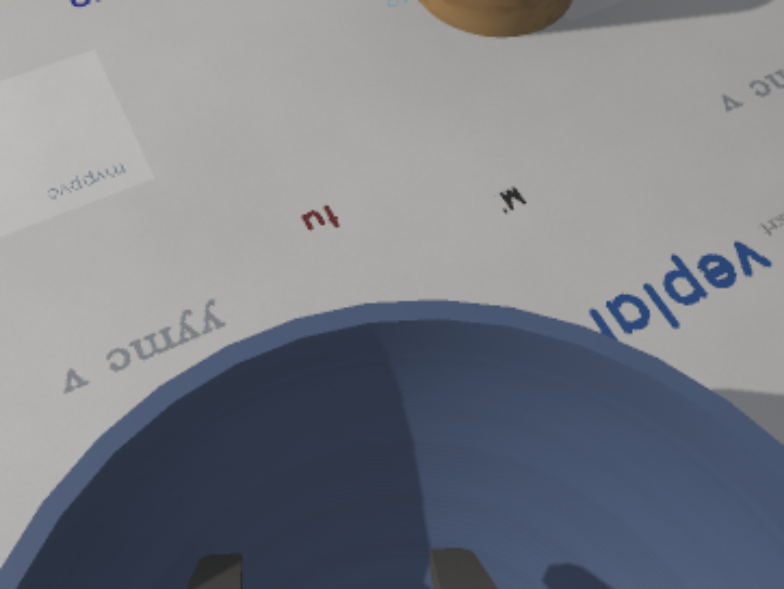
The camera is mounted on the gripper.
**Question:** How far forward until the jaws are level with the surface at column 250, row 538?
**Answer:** approximately 1.1 centimeters

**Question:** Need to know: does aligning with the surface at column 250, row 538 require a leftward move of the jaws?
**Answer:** yes

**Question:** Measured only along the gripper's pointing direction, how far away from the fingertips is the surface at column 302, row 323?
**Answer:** approximately 0.9 centimeters

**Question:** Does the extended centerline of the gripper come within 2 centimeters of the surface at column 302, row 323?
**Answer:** no

